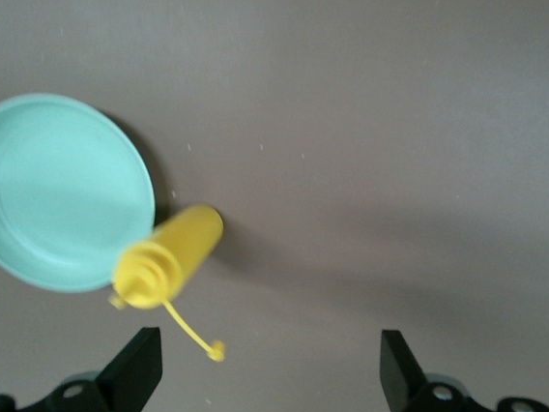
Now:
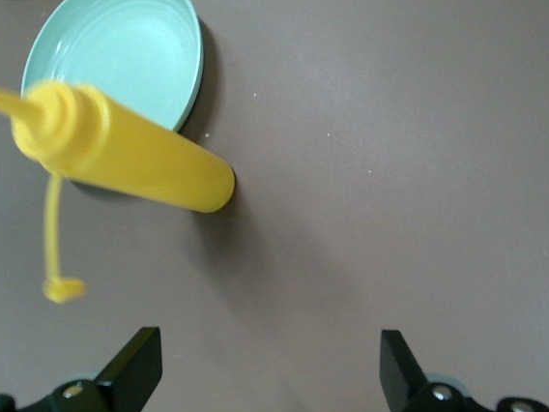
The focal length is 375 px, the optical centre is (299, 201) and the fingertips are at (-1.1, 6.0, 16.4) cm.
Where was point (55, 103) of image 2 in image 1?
[147, 272]
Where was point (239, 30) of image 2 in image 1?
[139, 104]
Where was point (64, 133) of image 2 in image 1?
[164, 282]
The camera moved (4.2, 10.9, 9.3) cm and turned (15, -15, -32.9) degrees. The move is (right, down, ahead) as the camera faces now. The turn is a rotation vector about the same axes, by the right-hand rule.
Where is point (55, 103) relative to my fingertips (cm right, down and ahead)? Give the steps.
Match in image 1: (147, 272)
Lens distortion: small
With the camera's turn undone = (147, 272) rotated by (-15, 15, 32.9) degrees = (203, 298)
Shift in y = 298 − 103 = 195 px
Pixels from centre = 298 − 201 = 97 px
Depth = (focal length × move down − pixels from centre × move ahead) ÷ shift = (375 × 10.9 − 97 × 9.3) ÷ 195 = (4087.5 − 902.1) ÷ 195 = 3185.4 ÷ 195 = 16.3 cm
Right of the camera = (x − centre x) × depth ÷ focal length = (55 − 299) × 16.3 ÷ 375 = -10.6 cm
Down from the camera = (y − centre y) × depth ÷ focal length = (103 − 201) × 16.3 ÷ 375 = -4.3 cm
From the fingertips = (right, down, depth) − fingertips = (-10.6, -4.3, 16.3) − (-1.1, 6.0, 16.4) = (-9.5, -10.3, -0.1) cm
Would closing now pinch that exact spot? no
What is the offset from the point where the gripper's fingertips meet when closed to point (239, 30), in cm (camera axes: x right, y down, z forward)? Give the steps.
Match in image 1: (139, 104)
Lens distortion: small
With the camera's turn undone = (139, 104) rotated by (-15, 15, 32.9) degrees = (289, 165)
Shift in y = 165 − 30 = 135 px
Pixels from centre = 165 − 201 = -36 px
Depth = (focal length × move down − pixels from centre × move ahead) ÷ shift = (375 × 10.9 − (-36) × 9.3) ÷ 135 = (4087.5 − (-334.8)) ÷ 135 = 4422.3 ÷ 135 = 32.8 cm
Right of the camera ≈ -5.3 cm
Down from the camera ≈ -15.1 cm
From the fingertips = (right, down, depth) − fingertips = (-5.3, -15.1, 32.8) − (-1.1, 6.0, 16.4) = (-4.2, -21.1, 16.4) cm
Would closing now pinch that exact spot? no
